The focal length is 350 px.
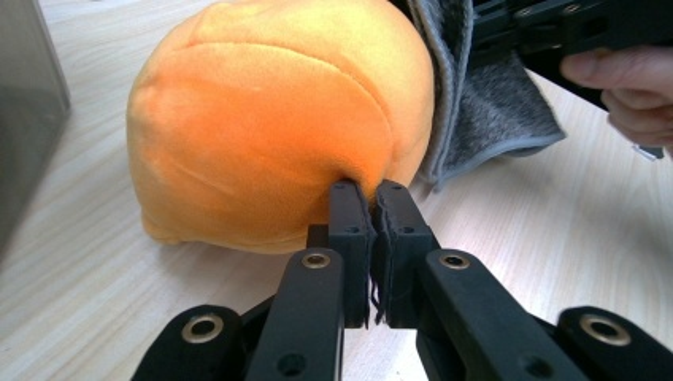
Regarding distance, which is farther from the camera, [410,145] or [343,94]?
[410,145]

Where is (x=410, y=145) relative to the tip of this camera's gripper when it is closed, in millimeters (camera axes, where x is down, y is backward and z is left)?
(-23, -7, -16)

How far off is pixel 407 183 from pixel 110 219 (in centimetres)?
14.5

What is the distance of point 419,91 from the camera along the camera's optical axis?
0.128m

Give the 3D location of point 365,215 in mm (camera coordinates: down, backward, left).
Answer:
(6, -90, -8)

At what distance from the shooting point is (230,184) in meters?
0.101

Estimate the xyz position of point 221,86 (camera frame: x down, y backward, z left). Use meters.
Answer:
(-0.028, -0.092, 0.031)

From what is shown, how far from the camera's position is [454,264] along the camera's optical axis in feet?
0.244

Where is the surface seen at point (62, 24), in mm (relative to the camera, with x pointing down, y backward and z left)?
(-120, -246, 197)

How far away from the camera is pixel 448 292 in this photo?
63 mm

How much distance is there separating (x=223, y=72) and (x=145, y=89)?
0.081 ft

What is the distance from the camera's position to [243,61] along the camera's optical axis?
90mm

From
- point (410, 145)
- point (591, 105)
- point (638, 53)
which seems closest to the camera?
point (410, 145)

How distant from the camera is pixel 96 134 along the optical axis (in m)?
0.197

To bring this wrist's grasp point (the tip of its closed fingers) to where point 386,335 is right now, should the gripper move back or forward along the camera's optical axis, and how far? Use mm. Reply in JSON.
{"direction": "forward", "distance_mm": 52}

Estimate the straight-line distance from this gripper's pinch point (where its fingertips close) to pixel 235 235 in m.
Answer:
0.047

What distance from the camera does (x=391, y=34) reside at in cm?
12.0

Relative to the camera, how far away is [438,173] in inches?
8.37

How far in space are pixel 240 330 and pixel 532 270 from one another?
0.202 meters

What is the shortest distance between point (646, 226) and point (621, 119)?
11.0 centimetres

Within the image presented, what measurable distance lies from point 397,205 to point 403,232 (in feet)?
0.044

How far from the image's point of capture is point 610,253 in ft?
0.757

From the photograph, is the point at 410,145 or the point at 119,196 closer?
the point at 410,145

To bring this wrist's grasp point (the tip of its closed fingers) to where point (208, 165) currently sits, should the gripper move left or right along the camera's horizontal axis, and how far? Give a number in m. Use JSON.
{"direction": "left", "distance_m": 0.046}

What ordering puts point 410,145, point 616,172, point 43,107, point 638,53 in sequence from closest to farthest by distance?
1. point 410,145
2. point 638,53
3. point 43,107
4. point 616,172

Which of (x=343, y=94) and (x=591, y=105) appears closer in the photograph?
(x=343, y=94)

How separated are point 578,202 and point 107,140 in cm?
32.0
